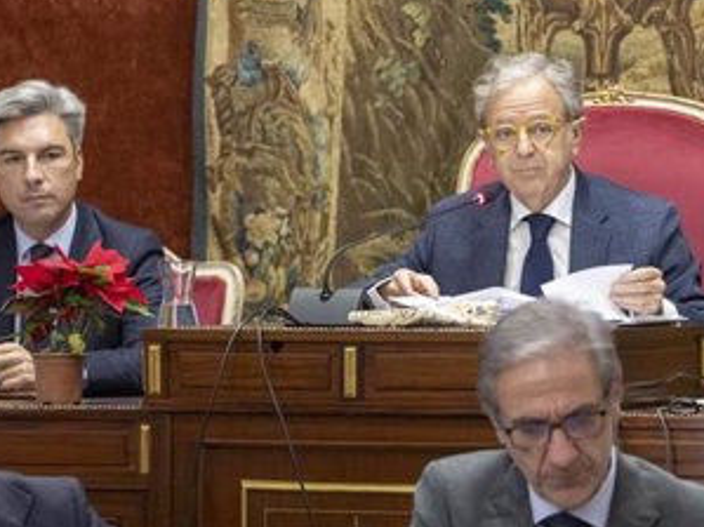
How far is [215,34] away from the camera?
15834 mm

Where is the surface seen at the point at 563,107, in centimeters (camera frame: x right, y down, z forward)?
(50, -37, 1313)

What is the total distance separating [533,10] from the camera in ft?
51.5

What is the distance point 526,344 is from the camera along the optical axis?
8.46 metres

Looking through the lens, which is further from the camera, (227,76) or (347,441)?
(227,76)

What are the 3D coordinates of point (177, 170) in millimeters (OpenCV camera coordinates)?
(-507, -271, 16210)

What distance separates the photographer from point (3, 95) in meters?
13.7

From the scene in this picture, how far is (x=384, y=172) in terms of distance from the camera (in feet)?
51.4

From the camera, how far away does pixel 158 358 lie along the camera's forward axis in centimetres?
1138

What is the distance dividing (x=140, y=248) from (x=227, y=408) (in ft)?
7.51

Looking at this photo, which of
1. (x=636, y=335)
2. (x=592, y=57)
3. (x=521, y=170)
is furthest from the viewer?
(x=592, y=57)

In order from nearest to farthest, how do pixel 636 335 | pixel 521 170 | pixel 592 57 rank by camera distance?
pixel 636 335 → pixel 521 170 → pixel 592 57

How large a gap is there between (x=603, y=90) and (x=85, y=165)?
252 cm

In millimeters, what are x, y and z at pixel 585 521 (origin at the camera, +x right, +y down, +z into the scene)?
(358, 396, 8551)

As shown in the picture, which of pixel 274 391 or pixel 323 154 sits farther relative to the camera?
pixel 323 154

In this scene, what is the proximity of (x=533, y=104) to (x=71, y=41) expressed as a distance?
358 cm

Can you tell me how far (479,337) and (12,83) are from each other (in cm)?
580

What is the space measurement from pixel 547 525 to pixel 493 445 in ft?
7.88

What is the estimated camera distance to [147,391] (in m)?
11.4

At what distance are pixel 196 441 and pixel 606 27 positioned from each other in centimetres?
453

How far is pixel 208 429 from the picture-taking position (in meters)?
11.3

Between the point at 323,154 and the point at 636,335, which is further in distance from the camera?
the point at 323,154

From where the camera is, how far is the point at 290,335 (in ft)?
36.7
